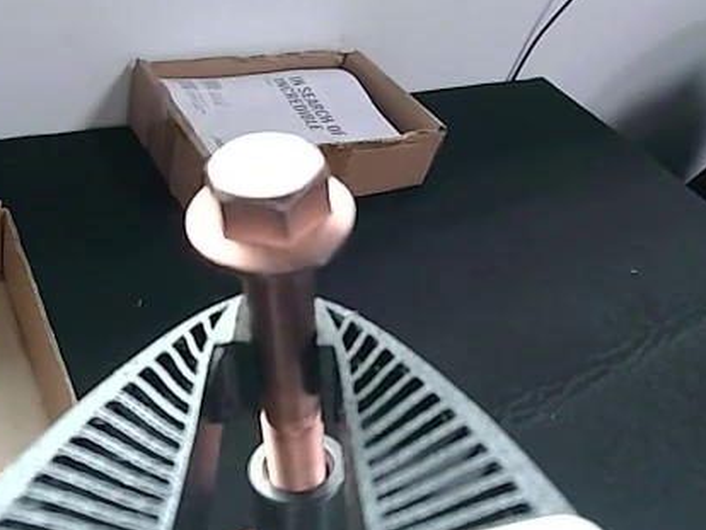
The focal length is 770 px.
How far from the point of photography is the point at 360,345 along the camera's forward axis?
11.4 centimetres

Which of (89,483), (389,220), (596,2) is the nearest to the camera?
(89,483)

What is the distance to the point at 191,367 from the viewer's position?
11.0cm

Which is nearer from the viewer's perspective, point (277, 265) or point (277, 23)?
point (277, 265)

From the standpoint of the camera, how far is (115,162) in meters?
0.472

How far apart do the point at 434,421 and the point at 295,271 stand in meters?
0.027

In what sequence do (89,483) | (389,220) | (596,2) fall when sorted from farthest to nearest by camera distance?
(596,2) > (389,220) > (89,483)

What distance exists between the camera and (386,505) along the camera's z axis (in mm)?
89

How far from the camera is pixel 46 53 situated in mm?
494

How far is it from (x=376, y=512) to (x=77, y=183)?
40.7cm

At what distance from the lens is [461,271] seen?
1.592 feet

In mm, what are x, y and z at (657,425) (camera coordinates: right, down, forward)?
(171, 90, 441)

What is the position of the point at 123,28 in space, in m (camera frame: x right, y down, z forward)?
(-0.154, -0.159, 0.511)

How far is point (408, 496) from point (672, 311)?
46.9 cm

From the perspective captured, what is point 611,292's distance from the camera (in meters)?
0.508

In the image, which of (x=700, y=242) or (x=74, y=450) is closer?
(x=74, y=450)

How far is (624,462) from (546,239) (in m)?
0.165

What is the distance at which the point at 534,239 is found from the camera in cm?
52.5

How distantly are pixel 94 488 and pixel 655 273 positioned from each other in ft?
1.658

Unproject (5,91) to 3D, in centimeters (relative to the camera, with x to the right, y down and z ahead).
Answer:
(-22.5, -11.3, 49.7)

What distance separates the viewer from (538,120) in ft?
2.072

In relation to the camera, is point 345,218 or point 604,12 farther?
point 604,12

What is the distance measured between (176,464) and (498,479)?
0.038 metres
